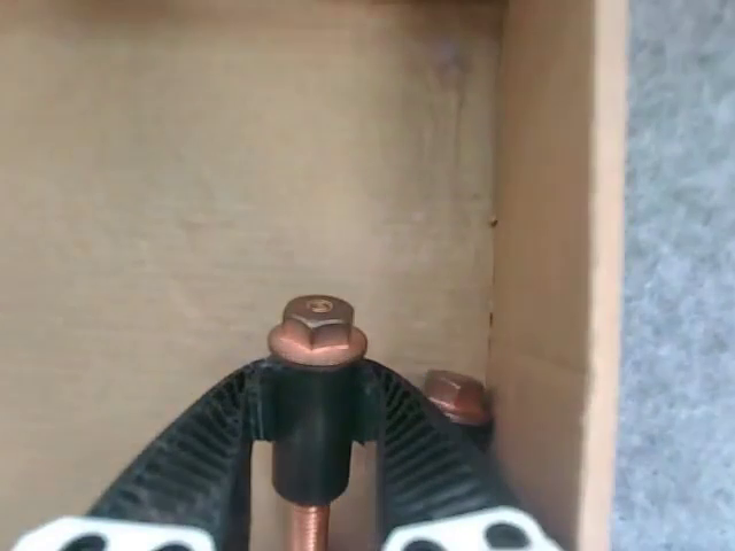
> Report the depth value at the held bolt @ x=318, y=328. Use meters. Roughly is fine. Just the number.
0.11
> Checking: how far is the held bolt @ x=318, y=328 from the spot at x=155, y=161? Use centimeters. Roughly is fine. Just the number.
9
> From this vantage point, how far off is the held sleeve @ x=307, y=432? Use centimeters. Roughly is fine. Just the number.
11
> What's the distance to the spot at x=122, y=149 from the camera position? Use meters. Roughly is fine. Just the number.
0.16
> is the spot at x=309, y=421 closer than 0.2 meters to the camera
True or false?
True
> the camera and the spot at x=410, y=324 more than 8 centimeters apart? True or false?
True
